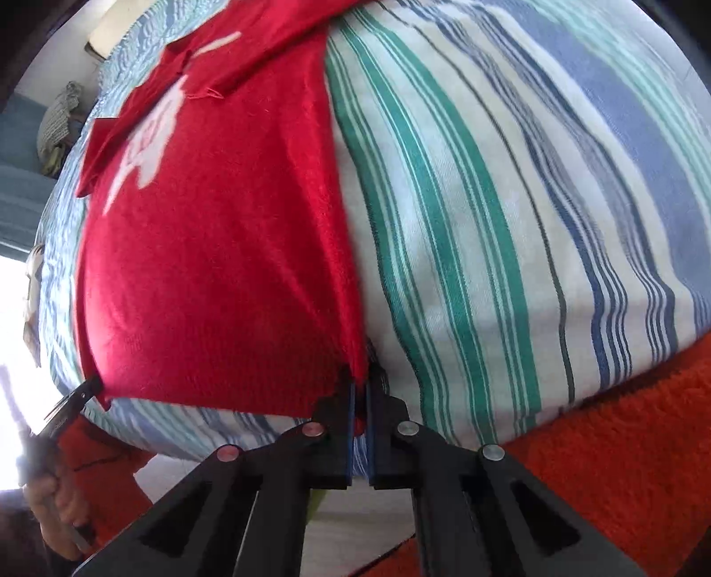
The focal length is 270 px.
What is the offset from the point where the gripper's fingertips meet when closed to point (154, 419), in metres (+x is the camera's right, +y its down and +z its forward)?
(-0.149, 0.047, 0.016)

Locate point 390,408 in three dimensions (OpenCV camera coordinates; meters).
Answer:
(0.011, 0.034, 0.086)

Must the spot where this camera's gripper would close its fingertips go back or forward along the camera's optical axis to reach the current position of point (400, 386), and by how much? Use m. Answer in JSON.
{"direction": "back", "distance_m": 0.022}

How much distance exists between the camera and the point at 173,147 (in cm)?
13.2

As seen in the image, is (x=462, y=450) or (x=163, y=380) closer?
(x=462, y=450)

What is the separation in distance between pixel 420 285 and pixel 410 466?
59 mm

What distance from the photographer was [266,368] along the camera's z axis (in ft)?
0.380

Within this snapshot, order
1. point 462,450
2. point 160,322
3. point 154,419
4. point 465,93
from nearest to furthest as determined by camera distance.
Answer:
point 462,450 → point 465,93 → point 160,322 → point 154,419

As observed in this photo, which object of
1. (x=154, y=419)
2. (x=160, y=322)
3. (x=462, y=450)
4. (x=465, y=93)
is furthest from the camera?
(x=154, y=419)

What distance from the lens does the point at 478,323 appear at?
0.091 m

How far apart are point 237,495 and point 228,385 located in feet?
0.248

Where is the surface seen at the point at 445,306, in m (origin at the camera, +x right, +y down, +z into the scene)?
(0.031, 0.000, 0.093)

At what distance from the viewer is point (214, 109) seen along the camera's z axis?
0.411 ft

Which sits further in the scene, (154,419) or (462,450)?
(154,419)

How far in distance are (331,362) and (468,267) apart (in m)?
0.065

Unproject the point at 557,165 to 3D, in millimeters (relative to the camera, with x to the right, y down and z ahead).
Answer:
(80, -56, 77)

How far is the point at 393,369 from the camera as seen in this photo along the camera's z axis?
0.106 meters

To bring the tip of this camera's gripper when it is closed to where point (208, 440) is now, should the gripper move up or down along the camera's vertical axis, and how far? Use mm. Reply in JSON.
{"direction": "down", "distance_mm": 48}

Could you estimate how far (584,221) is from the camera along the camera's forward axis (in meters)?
0.075

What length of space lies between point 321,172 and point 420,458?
0.351ft

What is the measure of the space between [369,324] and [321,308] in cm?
2.1

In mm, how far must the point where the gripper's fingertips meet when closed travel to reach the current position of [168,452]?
182

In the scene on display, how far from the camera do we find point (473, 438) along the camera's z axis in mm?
104

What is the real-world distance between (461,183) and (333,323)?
7.3cm

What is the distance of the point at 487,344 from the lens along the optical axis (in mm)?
92

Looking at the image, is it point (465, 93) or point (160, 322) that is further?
point (160, 322)

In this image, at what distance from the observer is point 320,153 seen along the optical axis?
0.102 meters
